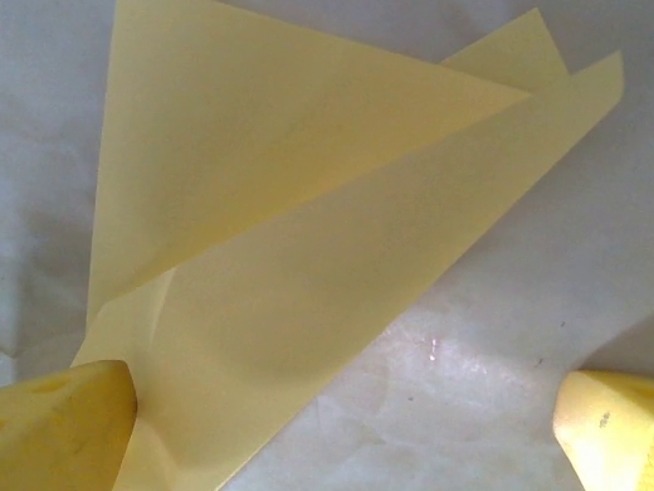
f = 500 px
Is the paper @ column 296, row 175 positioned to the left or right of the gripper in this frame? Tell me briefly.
left
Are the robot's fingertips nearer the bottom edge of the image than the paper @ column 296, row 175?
Yes.
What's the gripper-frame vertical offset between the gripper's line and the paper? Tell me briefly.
3.8 cm up in the wrist view.
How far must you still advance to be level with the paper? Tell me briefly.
Roughly 1.2 cm ahead of the tips.
